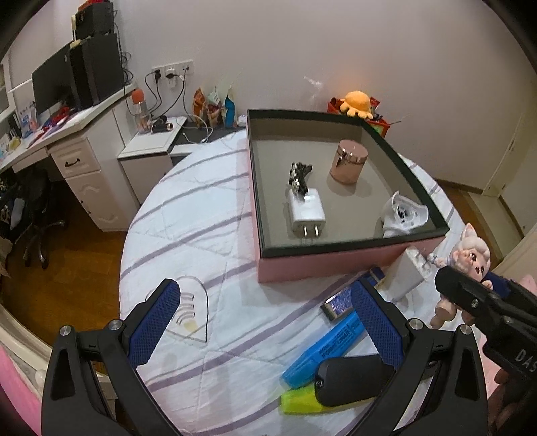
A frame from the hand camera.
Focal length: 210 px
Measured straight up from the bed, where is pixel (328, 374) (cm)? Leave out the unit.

2.4

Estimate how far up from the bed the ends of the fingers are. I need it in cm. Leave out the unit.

6.7

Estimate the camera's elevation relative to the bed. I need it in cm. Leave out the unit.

19.0

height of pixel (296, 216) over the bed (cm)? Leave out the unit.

2.2

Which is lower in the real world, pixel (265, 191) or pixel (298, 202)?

pixel (265, 191)

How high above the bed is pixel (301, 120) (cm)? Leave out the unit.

4.0

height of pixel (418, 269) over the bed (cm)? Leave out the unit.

4.1

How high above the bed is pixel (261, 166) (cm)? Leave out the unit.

0.0

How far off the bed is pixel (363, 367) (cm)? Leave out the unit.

2.1

